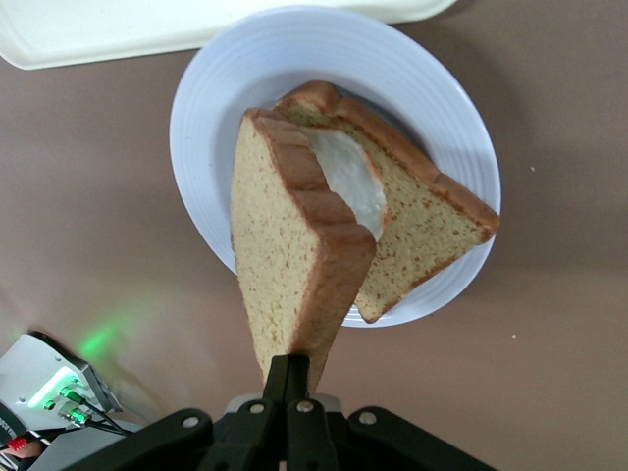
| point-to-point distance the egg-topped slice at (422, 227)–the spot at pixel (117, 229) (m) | 0.34 |
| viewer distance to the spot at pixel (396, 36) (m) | 0.18 |
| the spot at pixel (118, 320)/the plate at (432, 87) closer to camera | plate at (432, 87) |
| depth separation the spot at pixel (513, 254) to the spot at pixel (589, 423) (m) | 0.05 |
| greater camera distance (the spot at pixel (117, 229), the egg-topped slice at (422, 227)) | spot at pixel (117, 229) |
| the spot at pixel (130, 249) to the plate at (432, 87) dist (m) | 0.37 |
